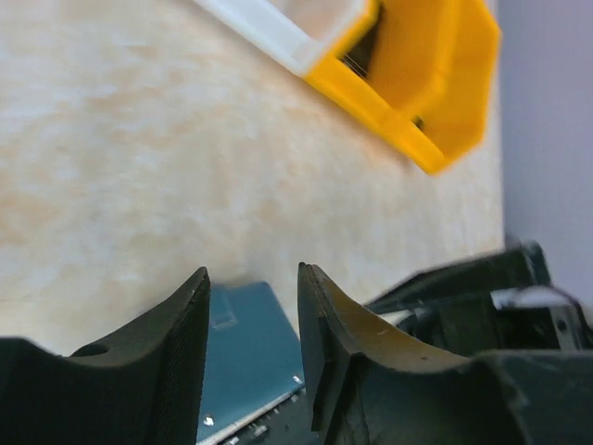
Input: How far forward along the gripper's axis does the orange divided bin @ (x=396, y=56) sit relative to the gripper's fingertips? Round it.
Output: 31 cm.
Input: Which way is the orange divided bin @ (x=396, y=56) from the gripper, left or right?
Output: That's right.
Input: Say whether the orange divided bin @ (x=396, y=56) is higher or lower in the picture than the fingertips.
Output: The orange divided bin @ (x=396, y=56) is higher in the picture.
